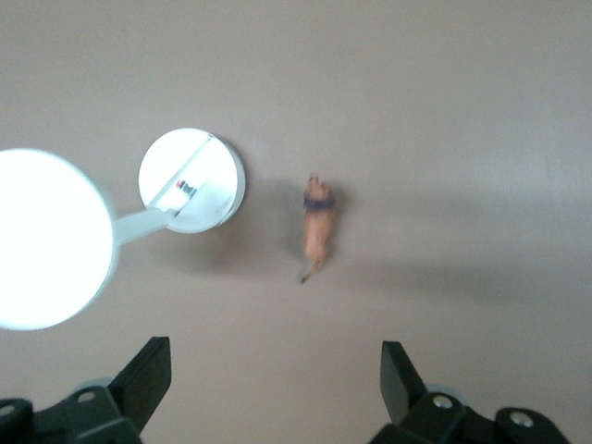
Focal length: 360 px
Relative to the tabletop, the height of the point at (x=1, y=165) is 223 mm.
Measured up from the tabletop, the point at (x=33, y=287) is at 223 mm.
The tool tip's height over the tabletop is 278 mm.
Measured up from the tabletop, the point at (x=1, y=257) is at 225 mm.
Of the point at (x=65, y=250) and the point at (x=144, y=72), the point at (x=144, y=72) is lower.
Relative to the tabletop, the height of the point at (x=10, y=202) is 223 mm.
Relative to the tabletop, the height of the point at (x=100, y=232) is 217 mm.
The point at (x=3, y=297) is 225 mm above the tabletop.
